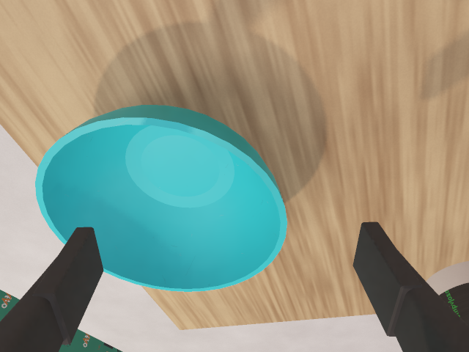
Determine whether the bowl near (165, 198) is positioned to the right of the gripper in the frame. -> No.
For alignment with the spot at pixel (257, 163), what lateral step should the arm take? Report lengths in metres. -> 0.011 m to the right.
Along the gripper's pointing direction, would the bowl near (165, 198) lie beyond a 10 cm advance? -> No.
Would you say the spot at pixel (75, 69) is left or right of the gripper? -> Left.
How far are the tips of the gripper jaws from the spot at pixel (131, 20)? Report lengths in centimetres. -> 10.3 cm.
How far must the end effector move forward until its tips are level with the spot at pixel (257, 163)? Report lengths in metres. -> 0.026 m.
